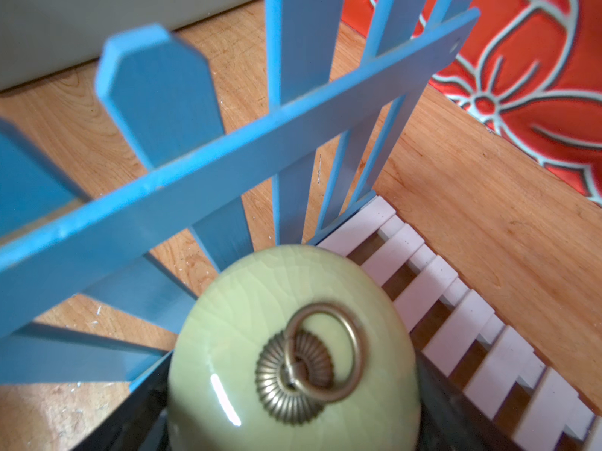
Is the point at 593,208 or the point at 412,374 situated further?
the point at 593,208

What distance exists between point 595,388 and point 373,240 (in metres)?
0.18

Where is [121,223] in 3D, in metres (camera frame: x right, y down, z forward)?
(-0.043, -0.001, 0.060)

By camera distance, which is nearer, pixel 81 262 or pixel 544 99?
pixel 81 262

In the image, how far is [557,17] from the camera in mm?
238

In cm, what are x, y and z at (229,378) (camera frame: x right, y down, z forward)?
(-1.9, 3.8, 6.8)

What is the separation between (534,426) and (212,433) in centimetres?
20.2

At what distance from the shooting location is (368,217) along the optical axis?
0.690 feet

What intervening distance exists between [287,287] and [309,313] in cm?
1.1

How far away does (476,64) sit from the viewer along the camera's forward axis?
0.994 ft

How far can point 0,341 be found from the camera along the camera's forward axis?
66 mm

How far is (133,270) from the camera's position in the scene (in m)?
0.08

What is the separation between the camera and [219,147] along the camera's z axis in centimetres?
6.7

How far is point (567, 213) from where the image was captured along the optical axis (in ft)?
0.83

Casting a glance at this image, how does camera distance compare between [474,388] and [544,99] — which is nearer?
[474,388]

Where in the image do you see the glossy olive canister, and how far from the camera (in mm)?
(246, 332), 73 mm

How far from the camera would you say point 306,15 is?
6.2cm

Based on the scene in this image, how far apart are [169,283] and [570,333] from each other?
0.940 feet
